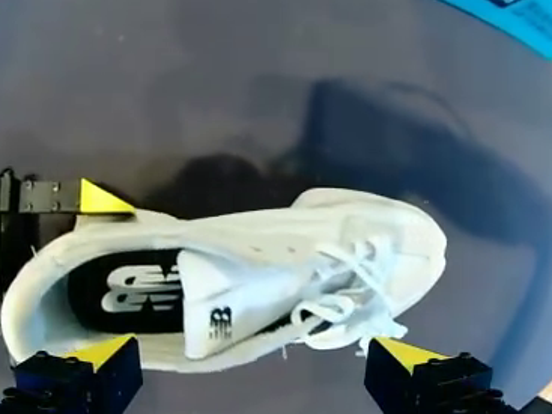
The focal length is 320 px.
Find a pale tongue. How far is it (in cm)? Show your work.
Location: (230, 298)
Opposite edges: (184, 305), (299, 295)
Size in the image = sqrt((299 - 184)^2 + (305 - 295)^2) = 115 px
True size ≈ 5.4 cm
Depth = focal length * true size / size in the image = 320 * 5.4 / 115 = 15.0 cm
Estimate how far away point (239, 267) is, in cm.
13.7
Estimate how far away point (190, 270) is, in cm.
13.4
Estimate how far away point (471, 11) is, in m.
0.26
